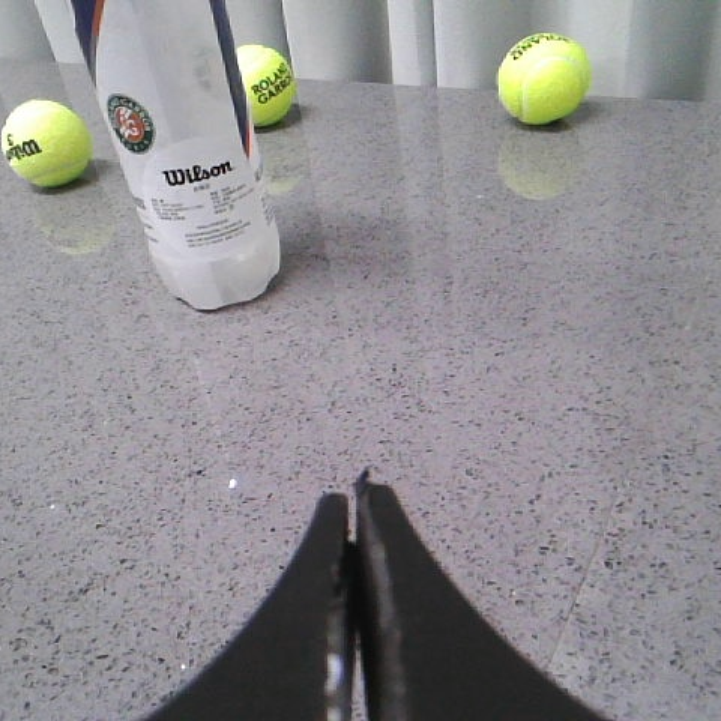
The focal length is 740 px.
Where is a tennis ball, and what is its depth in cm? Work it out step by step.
Pixel: (544, 75)
Edges: (497, 78), (589, 78)
Size in pixels = 589 - 497 = 92 px
Physical size ≈ 6.8 cm
Distance = focal length * physical size / size in pixels = 740 * 6.8 / 92 = 54.7 cm
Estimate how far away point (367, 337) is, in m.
0.395
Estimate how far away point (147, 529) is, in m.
0.307
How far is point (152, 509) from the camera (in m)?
0.315
